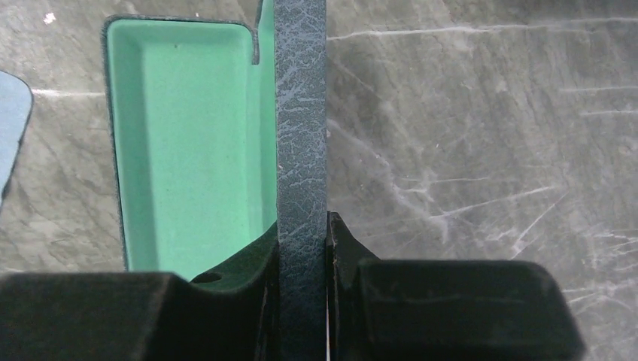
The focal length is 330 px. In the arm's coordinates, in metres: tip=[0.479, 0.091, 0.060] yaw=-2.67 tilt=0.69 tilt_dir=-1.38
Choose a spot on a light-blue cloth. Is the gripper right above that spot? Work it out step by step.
Light-blue cloth: at (16, 98)
Where the gripper would land: (297, 193)
Offset right in the image ≈ -0.135 m
Offset up in the image ≈ 0.054 m
Image right, in the arm's axes = (cos(yaw), sin(yaw)) = (cos(-2.67), sin(-2.67)) = (-0.891, -0.454)
Image up, in the arm's axes = (-sin(yaw), cos(yaw)) = (0.454, -0.891)
Move = offset right × image right + offset up × image up = -0.135 × (-0.891, -0.454) + 0.054 × (0.454, -0.891) = (0.145, 0.013) m
New position = tip + move = (0.479, 0.091) + (0.145, 0.013) = (0.624, 0.104) m
Length of the move = √(0.145² + 0.013²) = 0.146 m
Lined up (within 0.02 m)? 0.146 ≥ 0.02, so no
